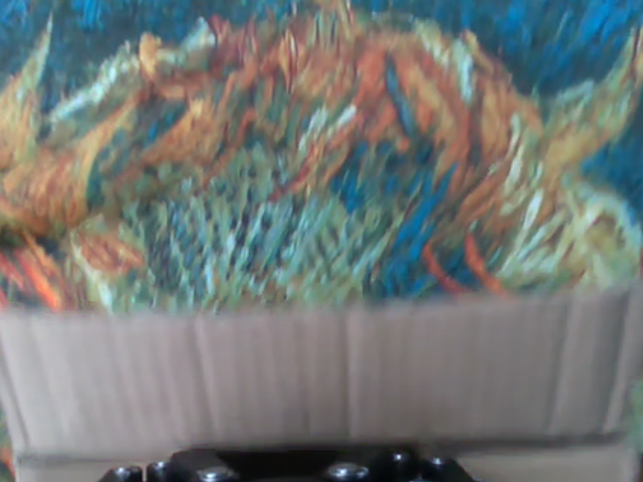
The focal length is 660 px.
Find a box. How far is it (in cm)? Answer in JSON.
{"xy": [489, 376], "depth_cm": 19.2}
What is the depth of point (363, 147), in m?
0.35
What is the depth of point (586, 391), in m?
0.20
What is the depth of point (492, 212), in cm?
34.2
